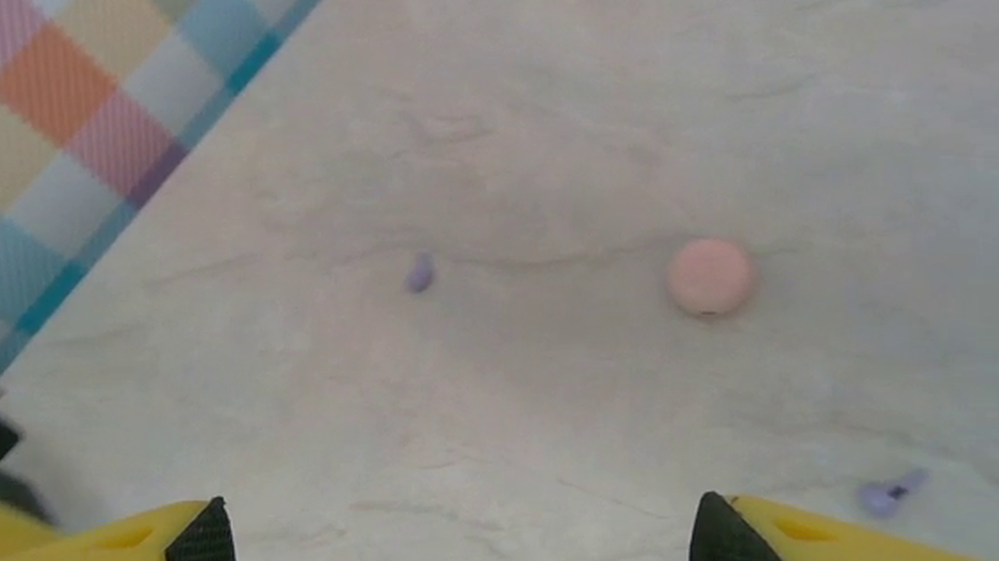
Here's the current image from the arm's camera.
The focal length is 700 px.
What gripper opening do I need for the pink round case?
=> roughly 5.1 cm
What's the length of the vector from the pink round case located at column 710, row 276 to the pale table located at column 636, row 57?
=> roughly 22.2 cm
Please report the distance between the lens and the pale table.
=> roughly 55.7 cm
